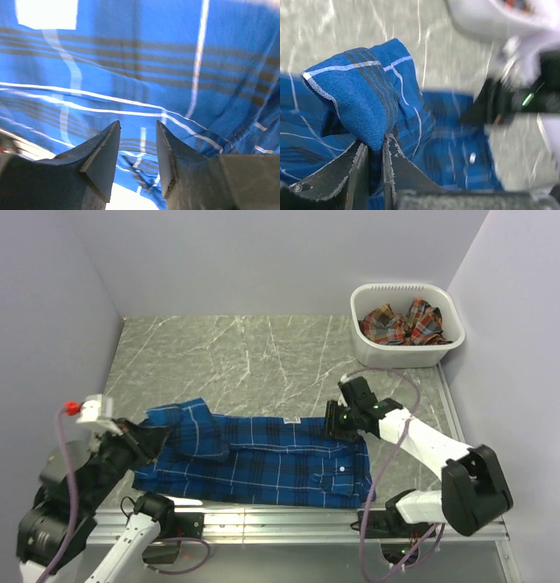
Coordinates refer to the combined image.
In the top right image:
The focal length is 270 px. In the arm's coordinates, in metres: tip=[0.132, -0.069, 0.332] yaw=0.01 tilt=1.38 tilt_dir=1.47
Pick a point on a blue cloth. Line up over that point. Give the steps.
Blue cloth: at (362, 92)
Going straight down, the gripper lands at: (377, 137)
Offset right in the picture ≈ -0.015 m
Offset up in the picture ≈ 0.018 m
Picture right, in the arm's axes = (cos(yaw), sin(yaw)) = (cos(0.01), sin(0.01)) = (1.000, 0.010)
Picture up, in the arm's axes = (-sin(yaw), cos(yaw)) = (-0.010, 1.000)
Move = offset right * picture right + offset up * picture up = -0.015 * (1.000, 0.010) + 0.018 * (-0.010, 1.000) = (-0.015, 0.018) m
Target = tip + move = (0.132, -0.069) + (-0.015, 0.018) = (0.117, -0.051) m
Length of the move = sqrt((-0.015)^2 + 0.018^2) = 0.023 m
Lined up before moving (within 0.02 m)? 0.023 >= 0.02, so no
